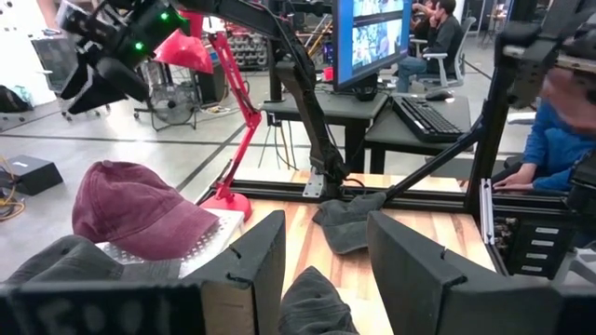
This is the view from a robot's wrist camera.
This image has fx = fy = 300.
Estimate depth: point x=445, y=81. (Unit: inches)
Approx. 122.4 inches.

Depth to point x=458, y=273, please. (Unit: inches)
Approx. 2.5 inches.

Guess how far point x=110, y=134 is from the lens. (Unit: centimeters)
Approx. 380.5 centimeters.

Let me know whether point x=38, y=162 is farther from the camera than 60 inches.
Yes.

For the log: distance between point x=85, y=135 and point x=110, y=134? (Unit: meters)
Approx. 0.334 meters.

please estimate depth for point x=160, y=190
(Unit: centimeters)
Approx. 53.6 centimeters.

